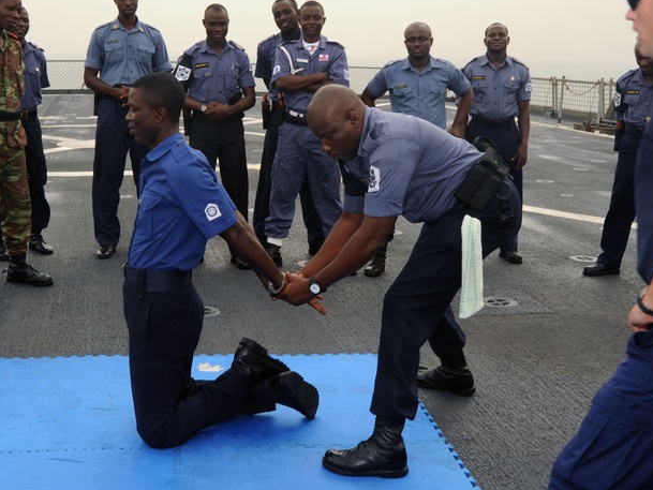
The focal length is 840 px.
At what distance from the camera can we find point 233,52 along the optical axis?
711 cm

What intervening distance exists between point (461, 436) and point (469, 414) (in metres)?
0.29

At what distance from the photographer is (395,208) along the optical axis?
3.43 m

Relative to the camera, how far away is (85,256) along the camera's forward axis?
7315mm

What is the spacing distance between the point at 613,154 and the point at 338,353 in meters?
12.1

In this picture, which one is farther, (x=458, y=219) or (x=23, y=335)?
(x=23, y=335)

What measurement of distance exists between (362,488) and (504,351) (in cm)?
204

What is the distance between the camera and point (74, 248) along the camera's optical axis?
7613 mm

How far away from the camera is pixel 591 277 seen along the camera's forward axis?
6.95m

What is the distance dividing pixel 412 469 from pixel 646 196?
1.83m

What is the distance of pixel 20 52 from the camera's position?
5.88m

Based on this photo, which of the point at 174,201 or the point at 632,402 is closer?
the point at 632,402

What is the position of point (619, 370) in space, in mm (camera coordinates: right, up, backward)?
(763, -327, -2168)

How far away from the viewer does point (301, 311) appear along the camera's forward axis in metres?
5.93

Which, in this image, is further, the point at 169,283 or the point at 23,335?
the point at 23,335

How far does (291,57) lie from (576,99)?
17214mm

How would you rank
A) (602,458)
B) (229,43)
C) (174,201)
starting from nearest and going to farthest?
(602,458) → (174,201) → (229,43)

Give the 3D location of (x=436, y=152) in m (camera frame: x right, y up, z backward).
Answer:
(0.48, 0.40, -3.65)

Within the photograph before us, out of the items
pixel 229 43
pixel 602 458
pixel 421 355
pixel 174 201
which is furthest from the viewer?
pixel 229 43

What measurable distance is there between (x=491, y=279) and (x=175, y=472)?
3.97 m

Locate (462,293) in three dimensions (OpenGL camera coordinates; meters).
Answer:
(0.57, -0.20, -3.49)

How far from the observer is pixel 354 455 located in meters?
3.53

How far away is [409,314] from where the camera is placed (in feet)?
11.8
